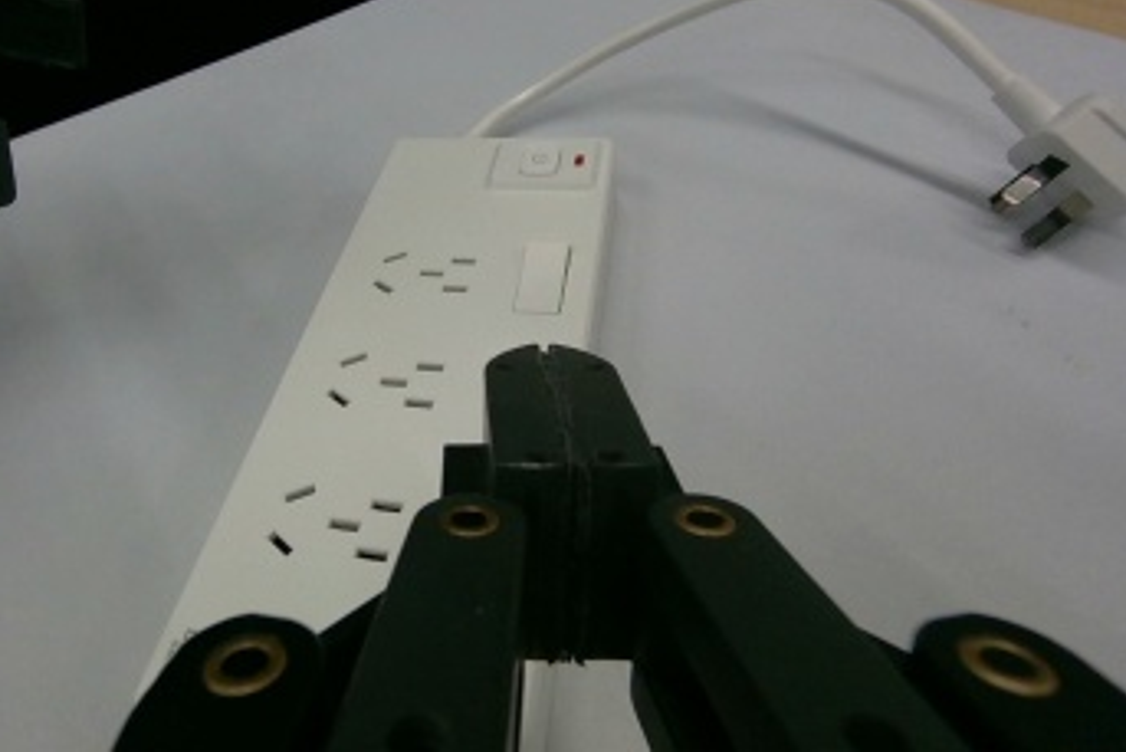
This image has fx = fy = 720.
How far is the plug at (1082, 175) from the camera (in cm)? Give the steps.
Actual size: about 3.6 cm
Endpoints: (1055, 109), (1100, 218)
Size in pixels = sqrt((1100 - 1055)^2 + (218 - 109)^2) = 118 px
Depth = focal length * actual size / size in pixels = 720 * 3.6 / 118 = 22.0 cm
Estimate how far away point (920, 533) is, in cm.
17.3
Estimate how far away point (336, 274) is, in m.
0.230
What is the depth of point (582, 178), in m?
0.241
